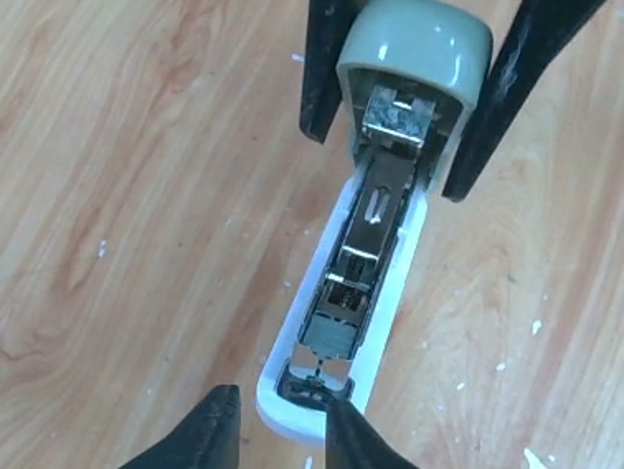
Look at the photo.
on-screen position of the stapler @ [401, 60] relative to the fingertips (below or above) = above
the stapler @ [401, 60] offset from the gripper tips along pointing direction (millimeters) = 31
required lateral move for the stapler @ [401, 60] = right
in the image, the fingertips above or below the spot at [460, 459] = above
